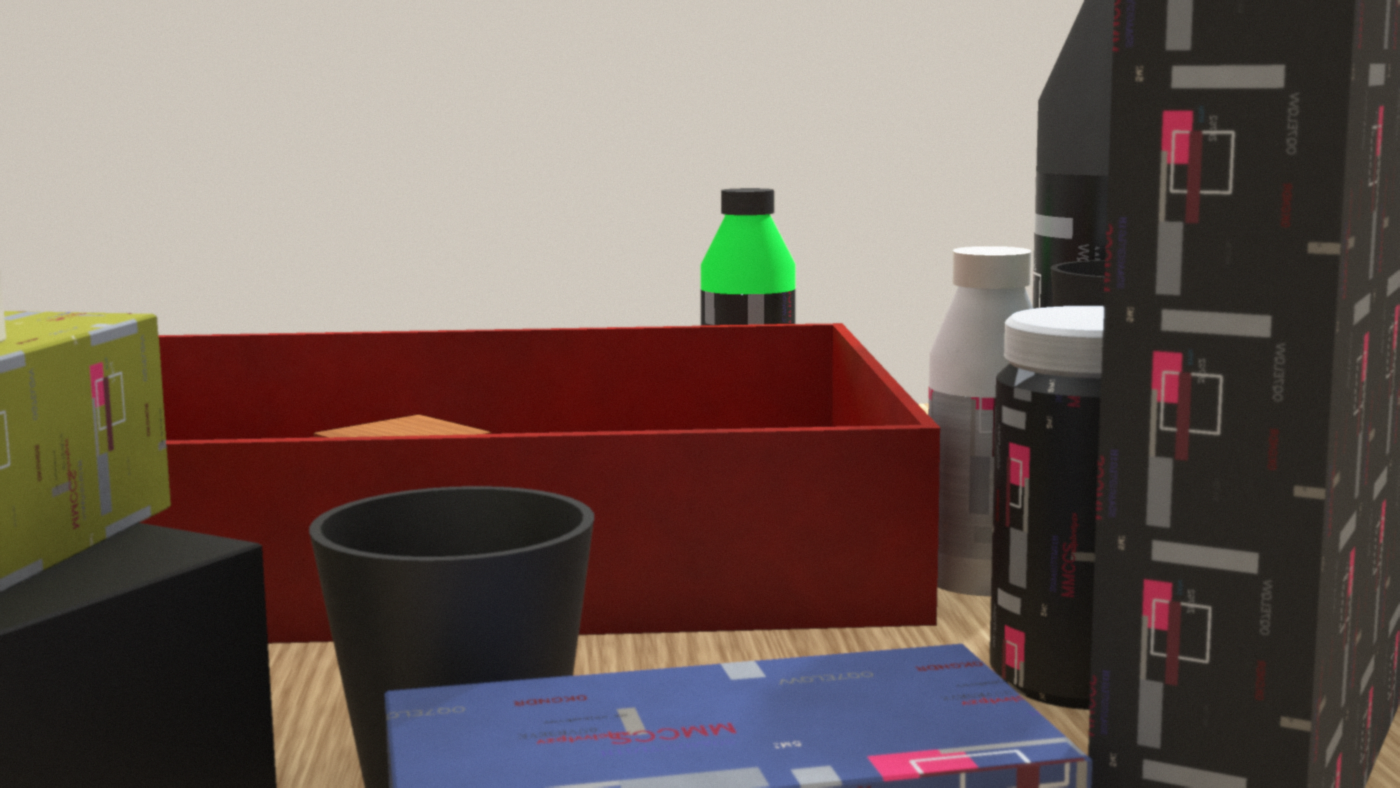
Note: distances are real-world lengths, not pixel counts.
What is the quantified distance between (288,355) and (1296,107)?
59.4cm

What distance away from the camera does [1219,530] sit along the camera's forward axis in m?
0.386

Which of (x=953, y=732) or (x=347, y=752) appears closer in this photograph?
(x=953, y=732)

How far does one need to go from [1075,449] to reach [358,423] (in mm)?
443

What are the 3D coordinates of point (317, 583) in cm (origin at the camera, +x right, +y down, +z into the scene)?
(-13.8, 6.8, 61.3)

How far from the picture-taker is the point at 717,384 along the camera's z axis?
0.866 metres

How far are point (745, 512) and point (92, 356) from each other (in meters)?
0.249

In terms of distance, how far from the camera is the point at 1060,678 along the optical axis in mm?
539

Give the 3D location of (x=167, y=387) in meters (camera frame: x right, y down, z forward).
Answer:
(-0.267, -0.003, 0.851)

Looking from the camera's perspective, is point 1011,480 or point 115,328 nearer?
point 115,328

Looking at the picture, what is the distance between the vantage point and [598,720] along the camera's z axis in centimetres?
41.1

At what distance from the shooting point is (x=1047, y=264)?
86.6cm

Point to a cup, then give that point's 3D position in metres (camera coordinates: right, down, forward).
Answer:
(448, 598), at (-0.066, 0.053, 0.442)

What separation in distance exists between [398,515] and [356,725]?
0.067 metres

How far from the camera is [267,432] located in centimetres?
85.8

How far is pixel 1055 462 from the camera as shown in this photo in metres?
0.528

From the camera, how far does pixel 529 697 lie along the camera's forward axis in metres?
0.427
